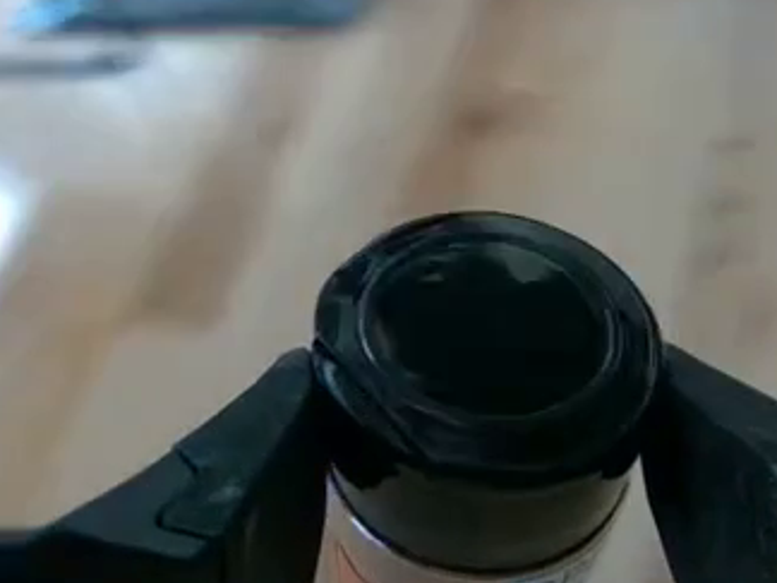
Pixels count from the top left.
> Does the black lid measure wider than 98 mm across? True or false?
False.
> Please report the distance between the lens and the black lid.
94 mm.
